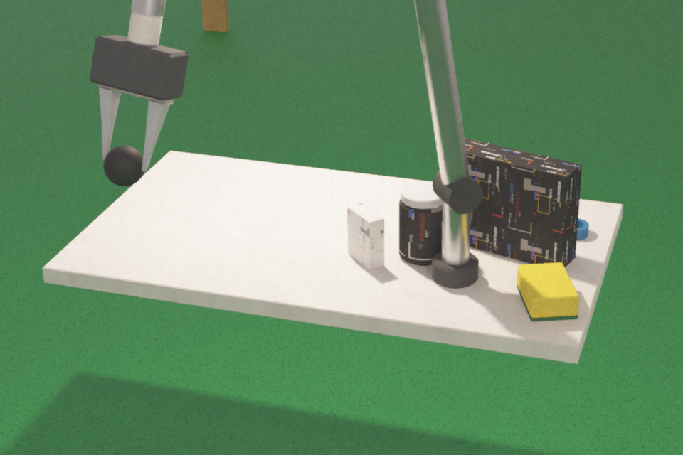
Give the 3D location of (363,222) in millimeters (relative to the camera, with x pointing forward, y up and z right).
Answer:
(2132, 7, 36)

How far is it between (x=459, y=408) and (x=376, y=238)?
2.981 feet

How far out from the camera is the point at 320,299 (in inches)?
81.50

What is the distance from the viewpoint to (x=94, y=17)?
18.066 ft

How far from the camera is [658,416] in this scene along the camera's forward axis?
2.894 meters

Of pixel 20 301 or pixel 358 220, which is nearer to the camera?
pixel 358 220

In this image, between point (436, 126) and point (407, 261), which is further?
point (407, 261)

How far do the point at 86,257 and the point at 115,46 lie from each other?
53.5 cm

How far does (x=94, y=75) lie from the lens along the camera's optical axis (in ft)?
5.888

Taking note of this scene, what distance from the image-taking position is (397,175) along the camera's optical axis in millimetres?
4045

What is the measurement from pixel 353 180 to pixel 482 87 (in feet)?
7.659

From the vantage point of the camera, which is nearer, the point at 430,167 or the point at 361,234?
the point at 361,234

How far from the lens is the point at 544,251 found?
7.015 ft

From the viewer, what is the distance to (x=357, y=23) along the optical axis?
538.4 centimetres

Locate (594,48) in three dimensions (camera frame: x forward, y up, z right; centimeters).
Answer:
(505.9, 67.9, 96.0)

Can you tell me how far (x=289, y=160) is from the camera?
4163 mm

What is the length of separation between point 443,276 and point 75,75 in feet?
10.109

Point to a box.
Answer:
[524, 204]

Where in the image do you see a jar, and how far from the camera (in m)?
[420,224], 2.124 m
